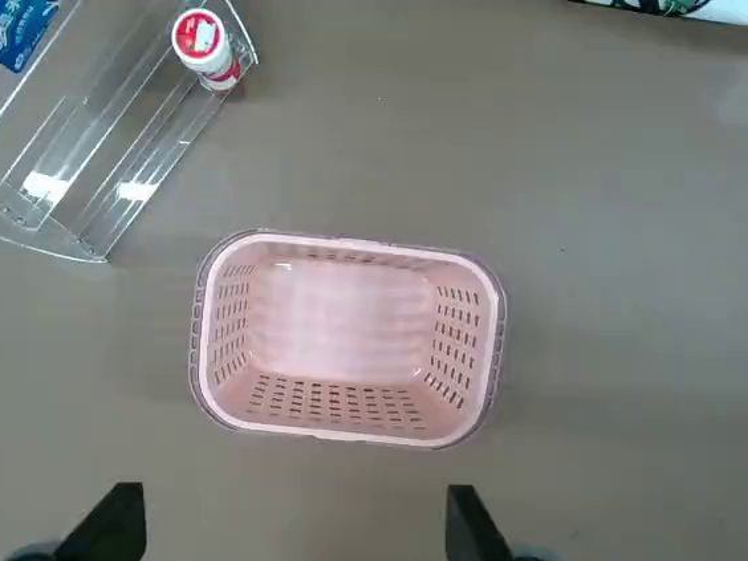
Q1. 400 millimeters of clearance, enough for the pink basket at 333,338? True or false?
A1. true

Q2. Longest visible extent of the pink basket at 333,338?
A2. about 298 millimeters

